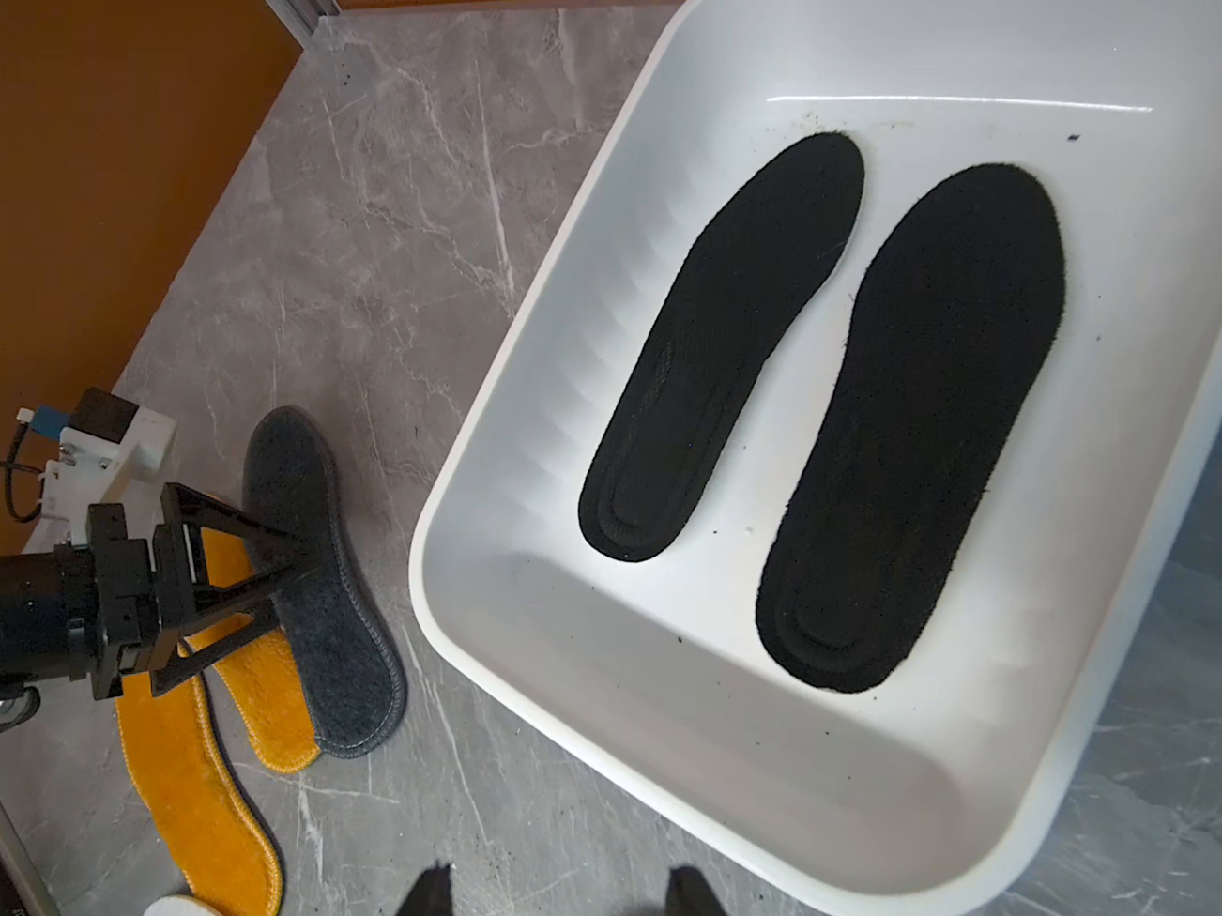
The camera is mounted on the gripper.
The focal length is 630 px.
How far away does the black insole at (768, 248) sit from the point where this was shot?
326 mm

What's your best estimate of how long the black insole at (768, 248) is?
238 mm

